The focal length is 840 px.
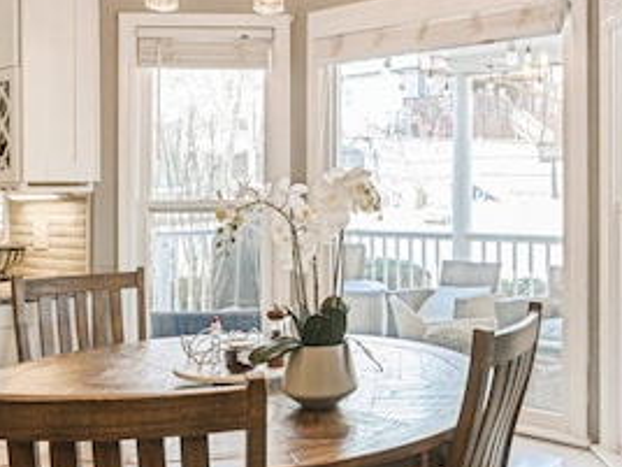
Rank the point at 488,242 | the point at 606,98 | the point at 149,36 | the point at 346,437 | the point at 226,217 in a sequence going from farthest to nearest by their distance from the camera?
the point at 149,36, the point at 488,242, the point at 606,98, the point at 226,217, the point at 346,437

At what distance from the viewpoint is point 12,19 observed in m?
3.91

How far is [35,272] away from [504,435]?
3.02 m

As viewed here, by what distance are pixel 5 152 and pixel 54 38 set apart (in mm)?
551

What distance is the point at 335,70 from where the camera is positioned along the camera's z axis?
3656 mm

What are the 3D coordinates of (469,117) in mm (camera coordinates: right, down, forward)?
(619, -446, 3226)

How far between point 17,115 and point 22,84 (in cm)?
13

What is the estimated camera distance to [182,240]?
400 cm

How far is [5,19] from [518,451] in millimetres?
2865

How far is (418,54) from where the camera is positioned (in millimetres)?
3326

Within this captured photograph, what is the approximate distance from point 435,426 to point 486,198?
150 centimetres

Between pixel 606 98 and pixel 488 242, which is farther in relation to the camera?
pixel 488 242

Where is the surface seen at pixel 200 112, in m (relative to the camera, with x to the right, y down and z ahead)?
(-0.48, -0.53, 3.96)

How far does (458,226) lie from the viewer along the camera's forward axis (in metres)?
3.27

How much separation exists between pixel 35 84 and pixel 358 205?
2366 millimetres

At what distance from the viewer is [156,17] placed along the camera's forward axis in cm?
394

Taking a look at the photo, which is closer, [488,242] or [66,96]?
[488,242]

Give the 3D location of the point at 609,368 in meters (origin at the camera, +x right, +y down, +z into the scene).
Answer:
(0.98, 0.44, 2.62)

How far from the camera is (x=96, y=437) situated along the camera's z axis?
1287mm

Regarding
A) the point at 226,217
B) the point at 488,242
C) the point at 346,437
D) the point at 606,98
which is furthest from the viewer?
the point at 488,242

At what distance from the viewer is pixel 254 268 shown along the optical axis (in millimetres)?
3892

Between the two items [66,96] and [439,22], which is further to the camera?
[66,96]

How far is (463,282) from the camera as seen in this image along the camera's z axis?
10.6 ft
